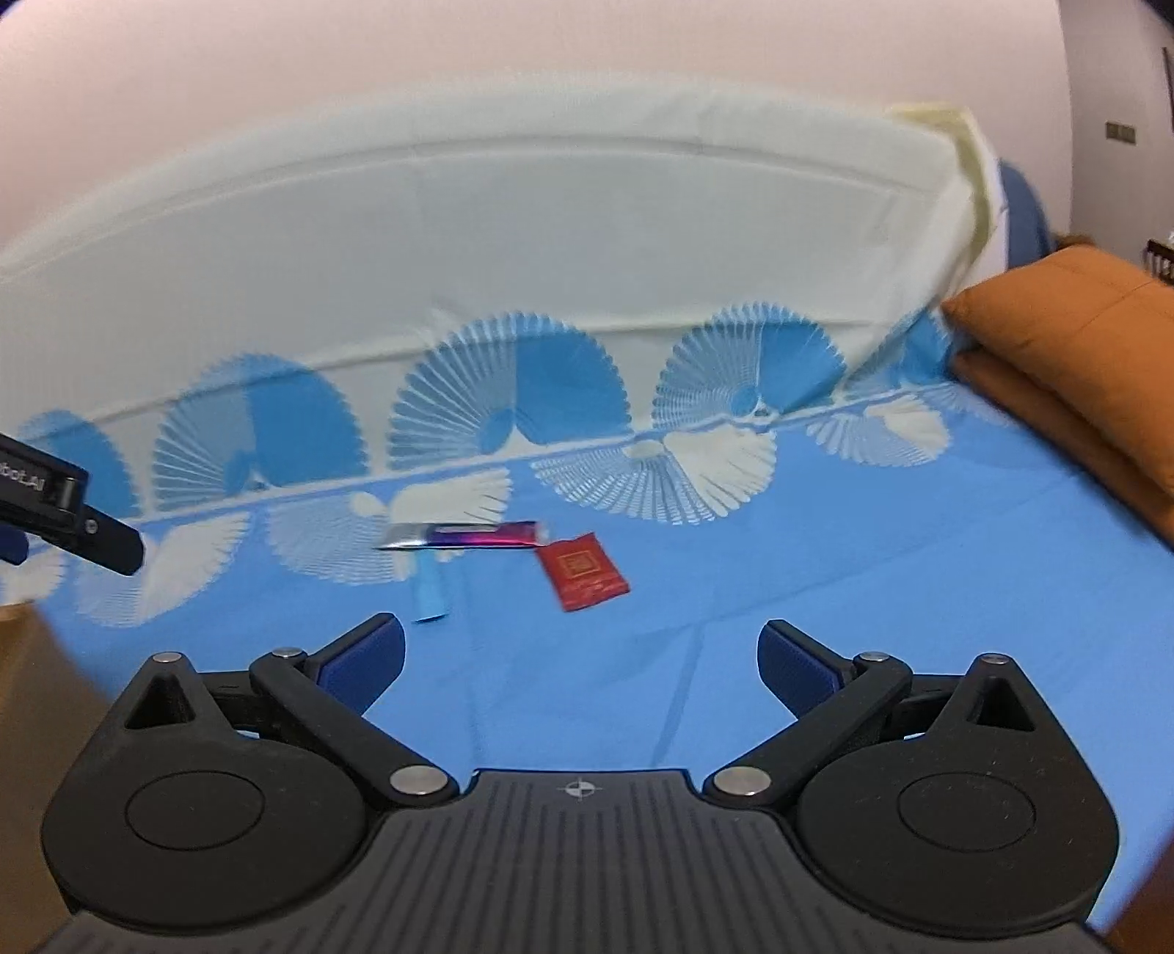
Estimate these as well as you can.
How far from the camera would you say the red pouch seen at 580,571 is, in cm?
45 cm
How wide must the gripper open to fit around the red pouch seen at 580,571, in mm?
52 mm
